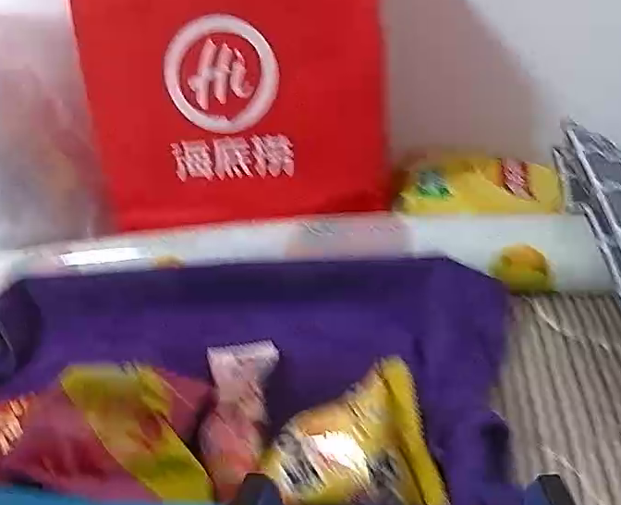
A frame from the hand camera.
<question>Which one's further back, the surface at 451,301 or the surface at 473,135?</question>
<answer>The surface at 473,135.</answer>
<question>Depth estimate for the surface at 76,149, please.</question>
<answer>47.8 cm.</answer>
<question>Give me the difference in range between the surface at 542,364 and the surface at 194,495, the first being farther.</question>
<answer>8.8 cm.</answer>
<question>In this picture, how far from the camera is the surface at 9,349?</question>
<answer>36.3 cm.</answer>
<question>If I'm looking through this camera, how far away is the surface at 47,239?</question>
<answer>45.6 cm.</answer>
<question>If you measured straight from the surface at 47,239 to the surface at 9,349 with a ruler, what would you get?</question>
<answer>12.2 cm.</answer>
